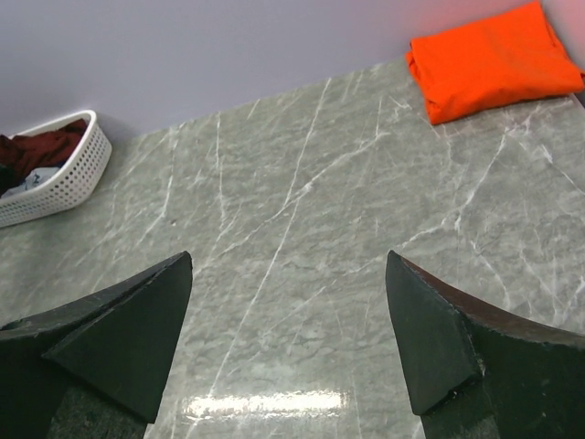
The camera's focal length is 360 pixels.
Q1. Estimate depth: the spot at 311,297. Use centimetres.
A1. 43.0

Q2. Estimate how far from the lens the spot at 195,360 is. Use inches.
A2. 17.0

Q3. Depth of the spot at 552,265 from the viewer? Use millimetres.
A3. 359

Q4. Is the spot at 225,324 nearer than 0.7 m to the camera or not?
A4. yes

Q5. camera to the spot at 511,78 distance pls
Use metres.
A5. 0.483

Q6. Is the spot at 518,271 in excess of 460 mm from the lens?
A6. no

